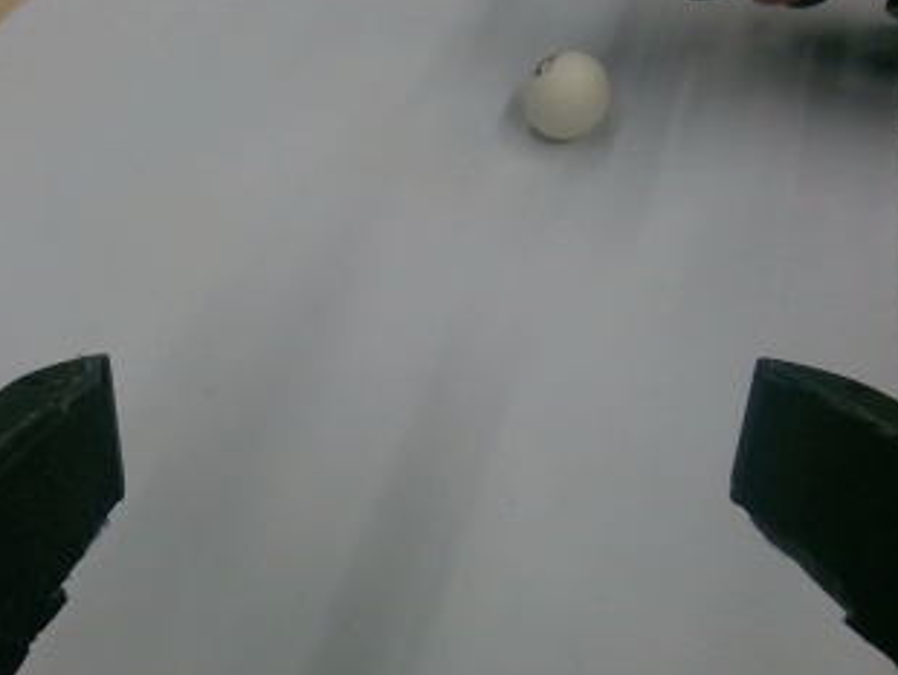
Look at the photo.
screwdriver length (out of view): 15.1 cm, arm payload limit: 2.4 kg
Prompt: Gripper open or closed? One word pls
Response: Open

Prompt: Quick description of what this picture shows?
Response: A white ball with a small dark marking sits on a plain pale surface, with two dark gripper fingers at the left and right edges and some dark items cut off at the top right.

Prompt: Determine whether the ball located at (x=566, y=91) is narrower than 2.6 cm. Format: JSON
Response: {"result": false}

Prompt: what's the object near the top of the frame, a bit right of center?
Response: a white ball

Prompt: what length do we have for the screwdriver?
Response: The screwdriver is listed as 15.1 cm long.

